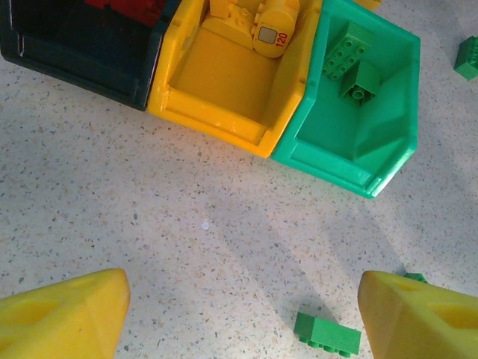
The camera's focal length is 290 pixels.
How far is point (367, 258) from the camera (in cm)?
31.4
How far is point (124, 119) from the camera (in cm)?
27.9
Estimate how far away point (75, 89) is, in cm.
27.4
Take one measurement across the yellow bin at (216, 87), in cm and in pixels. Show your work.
Actual size ~ 12.2 cm
Edge pixels: (162, 46), (304, 81)
Apparent size = sqrt((304 - 162)**2 + (81 - 46)**2) = 146 px
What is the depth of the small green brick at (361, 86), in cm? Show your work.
Actual size ~ 4.3 cm
Edge pixels: (347, 73), (374, 97)
Apparent size = sqrt((374 - 347)**2 + (97 - 73)**2) = 36 px
Depth = focal length * actual size / apparent size = 290 * 4.3 / 36 = 34.6 cm
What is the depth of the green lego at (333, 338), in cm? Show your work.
Actual size ~ 5.6 cm
Edge pixels: (295, 326), (358, 346)
Apparent size = sqrt((358 - 295)**2 + (346 - 326)**2) = 66 px
Depth = focal length * actual size / apparent size = 290 * 5.6 / 66 = 24.6 cm
